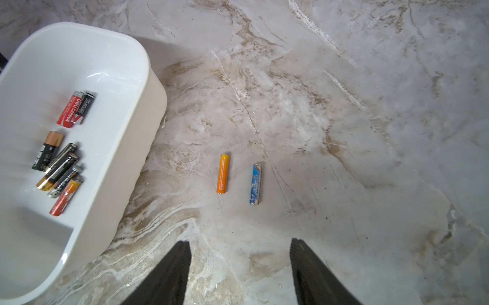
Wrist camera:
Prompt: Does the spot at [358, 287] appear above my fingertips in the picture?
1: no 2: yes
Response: 1

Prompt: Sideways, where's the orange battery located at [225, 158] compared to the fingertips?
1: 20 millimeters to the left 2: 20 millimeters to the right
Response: 1

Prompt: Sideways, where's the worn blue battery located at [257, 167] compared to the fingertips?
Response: 17 millimeters to the right

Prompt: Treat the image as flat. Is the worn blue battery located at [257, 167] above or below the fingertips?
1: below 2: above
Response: 2

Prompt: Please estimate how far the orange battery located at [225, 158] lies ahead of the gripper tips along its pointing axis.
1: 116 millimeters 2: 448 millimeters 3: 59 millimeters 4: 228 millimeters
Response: 1

